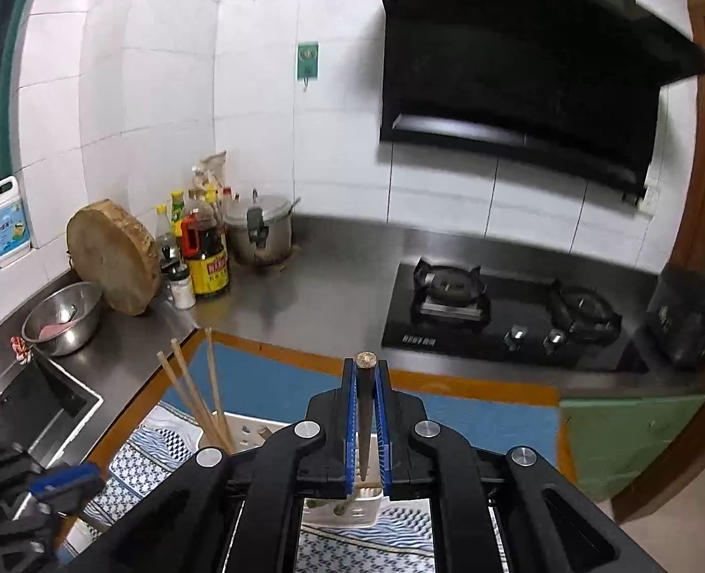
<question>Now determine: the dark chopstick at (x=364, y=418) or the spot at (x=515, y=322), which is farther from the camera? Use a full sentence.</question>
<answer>Of the dark chopstick at (x=364, y=418) and the spot at (x=515, y=322), the one with the larger depth is the spot at (x=515, y=322).</answer>
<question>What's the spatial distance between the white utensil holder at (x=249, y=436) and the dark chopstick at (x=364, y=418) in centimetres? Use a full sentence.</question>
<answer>The distance from the white utensil holder at (x=249, y=436) to the dark chopstick at (x=364, y=418) is 26.0 cm.</answer>
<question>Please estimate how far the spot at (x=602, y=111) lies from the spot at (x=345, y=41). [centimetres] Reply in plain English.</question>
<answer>Straight-line distance, the spot at (x=602, y=111) to the spot at (x=345, y=41): 80.1 cm.</answer>
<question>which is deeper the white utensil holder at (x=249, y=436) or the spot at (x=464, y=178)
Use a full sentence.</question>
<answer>Of the white utensil holder at (x=249, y=436) and the spot at (x=464, y=178), the more remote from the camera is the spot at (x=464, y=178).</answer>
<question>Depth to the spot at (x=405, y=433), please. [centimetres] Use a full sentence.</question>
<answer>The depth of the spot at (x=405, y=433) is 8.1 cm.</answer>
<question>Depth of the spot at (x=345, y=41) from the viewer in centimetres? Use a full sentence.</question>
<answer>The distance between the lens and the spot at (x=345, y=41) is 75.0 cm.</answer>
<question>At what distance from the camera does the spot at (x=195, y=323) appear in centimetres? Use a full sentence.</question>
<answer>The spot at (x=195, y=323) is at a depth of 69.9 cm.</answer>
